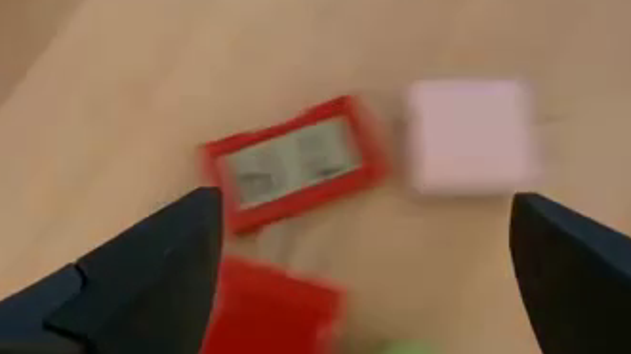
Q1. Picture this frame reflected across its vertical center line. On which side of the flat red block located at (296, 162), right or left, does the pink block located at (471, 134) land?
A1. Left.

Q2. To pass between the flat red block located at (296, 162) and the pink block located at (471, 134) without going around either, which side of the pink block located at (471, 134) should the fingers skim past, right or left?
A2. Left.

